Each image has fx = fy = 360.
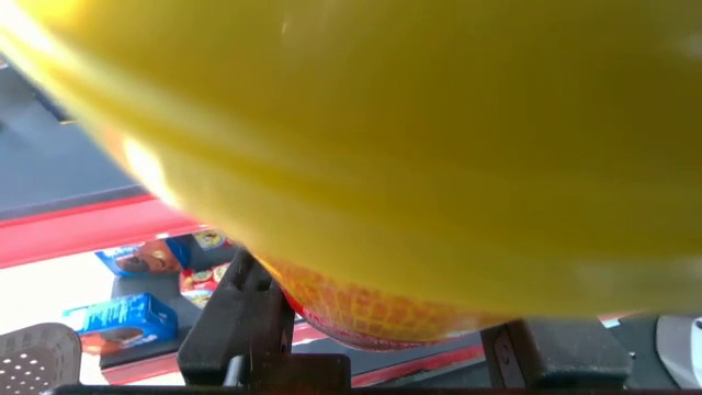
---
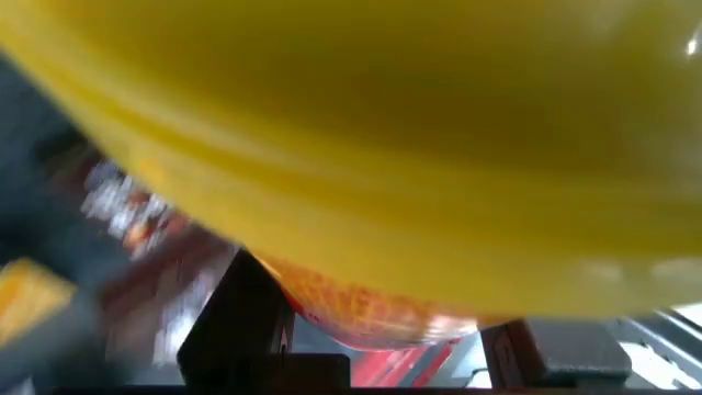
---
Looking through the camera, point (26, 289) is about 332 mm away.
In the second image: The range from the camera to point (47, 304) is 353 mm.
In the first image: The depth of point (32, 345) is 262 mm.
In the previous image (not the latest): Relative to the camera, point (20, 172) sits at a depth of 288 mm.
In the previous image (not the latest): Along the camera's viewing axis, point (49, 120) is 317 mm out.
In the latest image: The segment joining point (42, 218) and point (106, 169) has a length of 101 mm.
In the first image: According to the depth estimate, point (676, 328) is 300 mm from the camera.
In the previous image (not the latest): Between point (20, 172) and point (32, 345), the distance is 136 mm.
